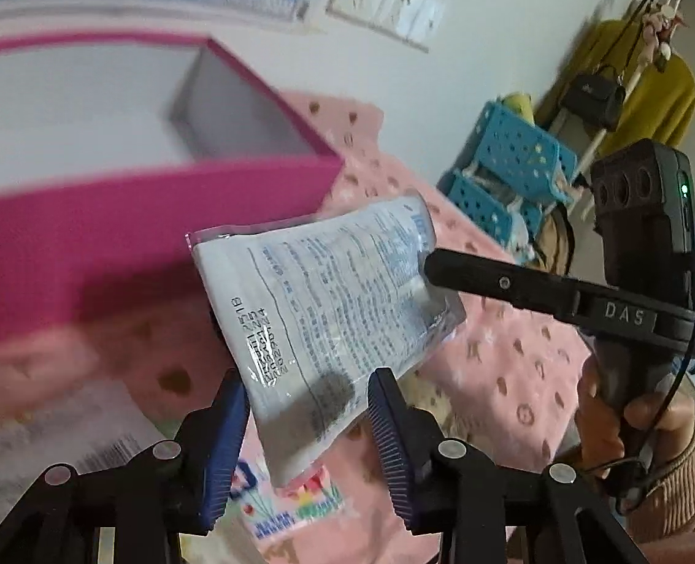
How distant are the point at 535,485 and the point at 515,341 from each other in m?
0.336

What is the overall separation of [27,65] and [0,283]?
23.9 cm

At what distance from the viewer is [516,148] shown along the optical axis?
0.822 m

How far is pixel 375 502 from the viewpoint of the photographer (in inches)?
7.90

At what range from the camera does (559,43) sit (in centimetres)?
81.4

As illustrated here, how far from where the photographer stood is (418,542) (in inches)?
7.54

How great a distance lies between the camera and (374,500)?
0.661 ft

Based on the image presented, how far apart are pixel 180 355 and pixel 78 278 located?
0.258 feet

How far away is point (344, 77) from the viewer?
0.524m

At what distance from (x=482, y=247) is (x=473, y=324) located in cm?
16.7

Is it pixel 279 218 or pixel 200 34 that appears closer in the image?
pixel 279 218

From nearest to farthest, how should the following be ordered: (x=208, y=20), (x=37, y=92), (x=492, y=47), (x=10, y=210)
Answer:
(x=10, y=210), (x=37, y=92), (x=208, y=20), (x=492, y=47)

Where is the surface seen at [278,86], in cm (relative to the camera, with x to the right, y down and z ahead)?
(-9.0, -27.1, 46.8)

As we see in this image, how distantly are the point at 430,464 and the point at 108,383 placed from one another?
0.165 m

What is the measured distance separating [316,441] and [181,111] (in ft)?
1.309

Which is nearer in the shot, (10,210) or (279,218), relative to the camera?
(10,210)

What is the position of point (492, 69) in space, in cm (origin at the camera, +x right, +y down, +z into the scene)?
(34.7, -48.7, 73.1)

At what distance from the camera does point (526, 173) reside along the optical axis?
2.705 feet

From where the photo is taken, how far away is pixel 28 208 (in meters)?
0.126

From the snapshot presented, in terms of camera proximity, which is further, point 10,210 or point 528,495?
point 10,210

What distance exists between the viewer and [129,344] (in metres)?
0.198

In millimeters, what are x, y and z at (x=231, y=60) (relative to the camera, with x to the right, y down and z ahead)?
(-106, -213, 305)

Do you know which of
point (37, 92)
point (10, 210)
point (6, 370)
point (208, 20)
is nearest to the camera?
point (10, 210)
